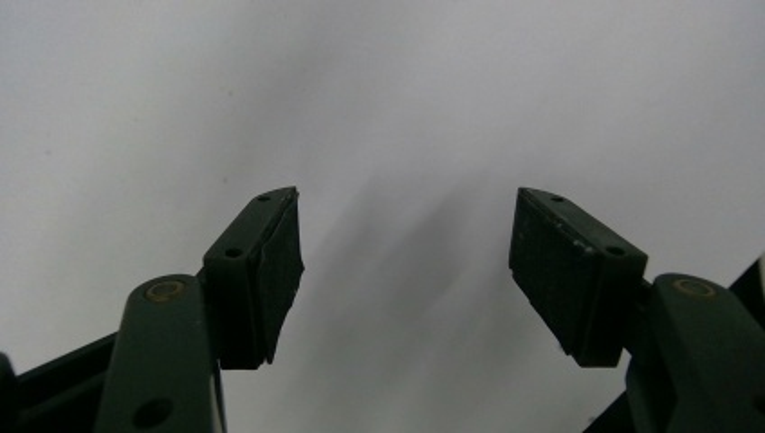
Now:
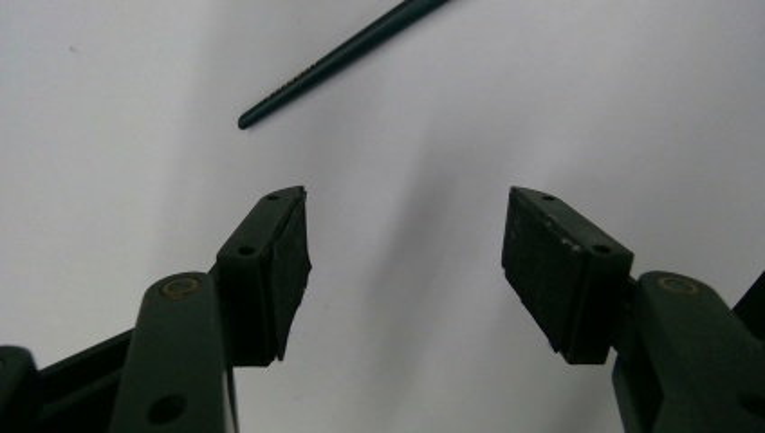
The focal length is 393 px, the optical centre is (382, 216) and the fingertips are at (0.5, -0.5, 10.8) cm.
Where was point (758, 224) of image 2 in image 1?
[758, 216]
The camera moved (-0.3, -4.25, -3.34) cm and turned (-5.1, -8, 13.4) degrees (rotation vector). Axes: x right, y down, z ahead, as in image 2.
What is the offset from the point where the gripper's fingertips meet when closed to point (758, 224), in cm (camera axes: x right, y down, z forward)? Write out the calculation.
Same point in image 1: (758, 216)
Lens distortion: small
Without the rotation = (758, 216) rotated by (5.1, 8, -13.4) degrees = (870, 68)
Parallax in y = 68 - 224 = -156 px
Pixels from centre = 68 - 216 = -148 px
Depth = (focal length * move down - pixels from centre * move ahead) / parallax = (393 * (-4.25) - (-148) * (-3.34)) / (-156) = (-1670.25 - 494.32) / (-156) = -2164.57 / (-156) = 13.9 cm
Right of the camera = (x - centre x) * depth / focal length = (758 - 382) * 13.9 / 393 = 13.3 cm
Down from the camera = (y - centre y) * depth / focal length = (224 - 216) * 13.9 / 393 = 0.3 cm
Offset = (right, down, depth) - fingertips = (13.3, 0.3, 13.9) - (0.5, -0.5, 10.8) = (12.8, 0.8, 3.1) cm
Between the fingers? no
